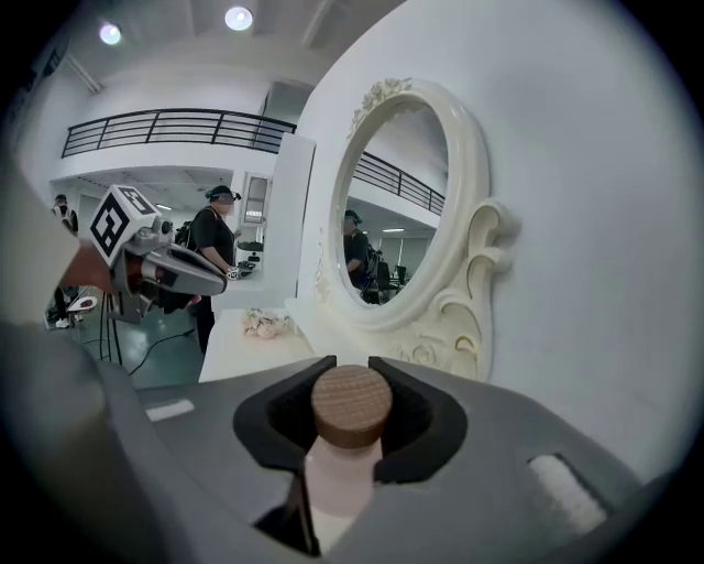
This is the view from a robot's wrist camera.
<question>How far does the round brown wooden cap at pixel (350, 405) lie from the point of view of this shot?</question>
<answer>Approx. 7.4 centimeters</answer>
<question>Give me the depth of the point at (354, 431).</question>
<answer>Approx. 6.4 centimeters</answer>
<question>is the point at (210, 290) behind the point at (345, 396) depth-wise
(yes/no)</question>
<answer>Yes</answer>
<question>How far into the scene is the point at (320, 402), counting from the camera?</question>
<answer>Approx. 7.3 centimeters</answer>
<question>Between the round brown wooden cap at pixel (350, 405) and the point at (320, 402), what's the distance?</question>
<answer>Approx. 1.5 centimeters</answer>
